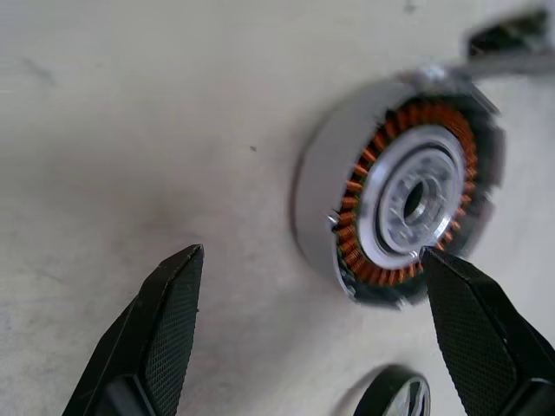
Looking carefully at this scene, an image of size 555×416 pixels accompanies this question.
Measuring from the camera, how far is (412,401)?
18.9cm

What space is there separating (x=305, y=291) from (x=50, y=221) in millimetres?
97

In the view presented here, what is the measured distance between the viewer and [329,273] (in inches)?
5.18

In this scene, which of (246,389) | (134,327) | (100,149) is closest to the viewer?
(134,327)

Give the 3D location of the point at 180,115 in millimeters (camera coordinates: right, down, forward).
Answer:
(-27, -27, 101)

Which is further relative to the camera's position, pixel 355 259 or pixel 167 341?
pixel 355 259

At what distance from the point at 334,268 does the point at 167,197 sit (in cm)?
6.4

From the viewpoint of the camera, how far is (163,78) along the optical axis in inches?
3.76

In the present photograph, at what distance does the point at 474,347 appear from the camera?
0.074 meters

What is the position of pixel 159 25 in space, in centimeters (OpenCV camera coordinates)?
(-3.1, -4.9, 9.2)

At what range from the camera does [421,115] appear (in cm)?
12.5

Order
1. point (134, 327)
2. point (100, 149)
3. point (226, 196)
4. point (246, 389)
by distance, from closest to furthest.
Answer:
1. point (134, 327)
2. point (100, 149)
3. point (226, 196)
4. point (246, 389)

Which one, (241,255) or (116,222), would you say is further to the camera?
(241,255)

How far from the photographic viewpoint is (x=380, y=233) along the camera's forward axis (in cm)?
13.2

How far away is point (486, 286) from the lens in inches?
3.06

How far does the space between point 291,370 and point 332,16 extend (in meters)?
0.145

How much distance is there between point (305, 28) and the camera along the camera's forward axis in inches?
4.48

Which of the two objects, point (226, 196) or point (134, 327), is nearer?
point (134, 327)

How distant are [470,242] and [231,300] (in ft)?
0.383

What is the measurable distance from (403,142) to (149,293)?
0.098 metres

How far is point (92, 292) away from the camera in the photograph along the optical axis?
0.099m

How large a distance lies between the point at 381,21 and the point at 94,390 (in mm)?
143

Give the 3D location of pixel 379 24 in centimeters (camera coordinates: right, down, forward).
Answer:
(4.0, -7.0, 12.9)
